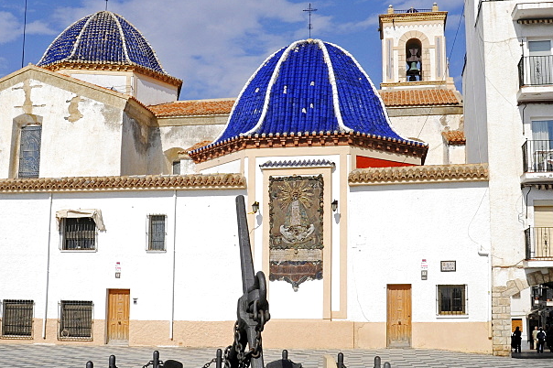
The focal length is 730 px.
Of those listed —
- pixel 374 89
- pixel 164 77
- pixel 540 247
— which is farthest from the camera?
pixel 164 77

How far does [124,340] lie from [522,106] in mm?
15906

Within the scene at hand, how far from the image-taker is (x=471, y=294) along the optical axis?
23652 mm

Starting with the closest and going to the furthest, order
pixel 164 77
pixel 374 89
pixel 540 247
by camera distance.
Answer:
pixel 540 247 < pixel 374 89 < pixel 164 77

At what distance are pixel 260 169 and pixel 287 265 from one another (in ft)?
11.4

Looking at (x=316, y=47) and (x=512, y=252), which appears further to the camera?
(x=316, y=47)

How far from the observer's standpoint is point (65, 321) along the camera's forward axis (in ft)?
85.8

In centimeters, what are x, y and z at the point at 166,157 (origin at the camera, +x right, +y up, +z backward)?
(-530, 125, -3458)

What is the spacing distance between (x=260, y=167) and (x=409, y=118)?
11.8 m

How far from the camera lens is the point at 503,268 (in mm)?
23427

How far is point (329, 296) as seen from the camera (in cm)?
2444

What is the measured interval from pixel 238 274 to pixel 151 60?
17.5 meters

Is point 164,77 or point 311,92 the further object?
point 164,77

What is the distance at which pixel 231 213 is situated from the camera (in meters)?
25.4

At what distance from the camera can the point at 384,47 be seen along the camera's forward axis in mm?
49009

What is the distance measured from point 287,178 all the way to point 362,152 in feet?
9.54

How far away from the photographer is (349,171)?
25.2m

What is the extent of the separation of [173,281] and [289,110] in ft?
24.6

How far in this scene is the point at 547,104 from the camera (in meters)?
24.5

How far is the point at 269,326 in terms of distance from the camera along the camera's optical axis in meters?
24.6

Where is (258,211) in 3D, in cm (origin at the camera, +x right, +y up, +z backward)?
(-63, -97, -2514)

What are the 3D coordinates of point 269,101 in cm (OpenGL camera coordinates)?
(-26, 309, -2702)

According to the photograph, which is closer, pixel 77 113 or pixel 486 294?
pixel 486 294
